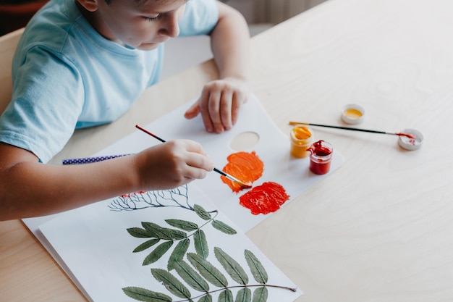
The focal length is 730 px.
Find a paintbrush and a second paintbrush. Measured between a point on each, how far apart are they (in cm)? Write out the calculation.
Paintbrush: pixel (353, 129), depth ≈ 95.4 cm
Second paintbrush: pixel (215, 169), depth ≈ 91.3 cm
Difference across the image ≈ 18.7 cm
Depth difference = 95.4 − 91.3 = 4.1 cm
Straight-line distance = √(difference across the image² + depth difference²) = √(18.7² + 4.1²) = 19.1 cm
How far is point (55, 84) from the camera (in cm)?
90.4
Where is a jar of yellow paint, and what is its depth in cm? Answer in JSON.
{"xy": [300, 141], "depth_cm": 92.0}
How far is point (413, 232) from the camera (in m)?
0.841
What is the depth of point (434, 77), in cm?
102.7
